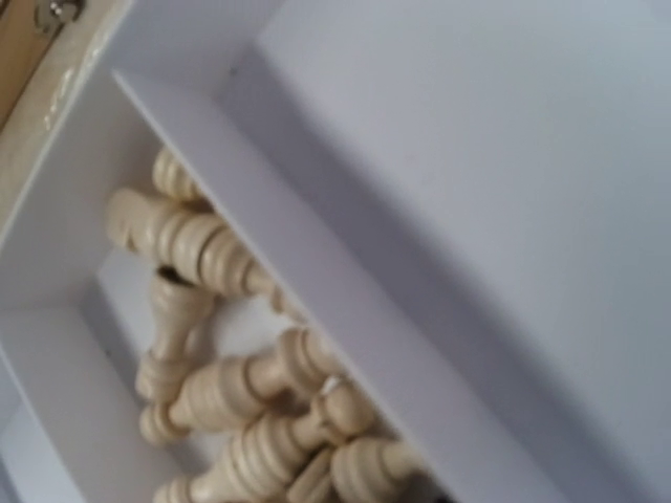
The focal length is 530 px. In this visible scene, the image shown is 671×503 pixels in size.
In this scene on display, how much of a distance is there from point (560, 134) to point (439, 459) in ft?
0.202

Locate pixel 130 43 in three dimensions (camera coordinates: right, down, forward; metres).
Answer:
(-0.042, -0.043, 0.103)

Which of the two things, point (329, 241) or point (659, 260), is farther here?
point (329, 241)

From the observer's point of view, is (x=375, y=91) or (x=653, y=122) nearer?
(x=653, y=122)

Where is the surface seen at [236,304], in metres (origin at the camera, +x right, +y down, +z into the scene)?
(-0.022, 0.012, 0.126)

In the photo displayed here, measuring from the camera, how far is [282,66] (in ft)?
0.398

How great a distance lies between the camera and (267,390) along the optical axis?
114 millimetres

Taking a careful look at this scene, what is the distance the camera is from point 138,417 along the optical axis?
144 millimetres

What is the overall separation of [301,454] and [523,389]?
4.8 cm

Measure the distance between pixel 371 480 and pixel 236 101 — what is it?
92 mm

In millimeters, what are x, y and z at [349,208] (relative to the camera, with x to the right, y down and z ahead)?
(4, -9, 114)

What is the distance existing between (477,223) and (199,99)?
0.237ft

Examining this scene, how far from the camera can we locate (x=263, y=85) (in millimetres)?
124

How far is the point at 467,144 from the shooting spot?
0.335ft

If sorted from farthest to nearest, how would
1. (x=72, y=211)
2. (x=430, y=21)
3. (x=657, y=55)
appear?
1. (x=72, y=211)
2. (x=430, y=21)
3. (x=657, y=55)

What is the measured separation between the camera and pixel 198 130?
11.2cm

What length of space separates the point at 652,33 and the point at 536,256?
47mm

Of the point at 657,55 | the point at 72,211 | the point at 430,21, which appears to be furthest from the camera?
the point at 72,211

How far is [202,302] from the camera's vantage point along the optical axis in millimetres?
123

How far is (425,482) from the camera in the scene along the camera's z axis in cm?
10.3

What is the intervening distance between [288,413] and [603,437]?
66mm

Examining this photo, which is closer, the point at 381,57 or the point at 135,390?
the point at 381,57

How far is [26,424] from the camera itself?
177 mm
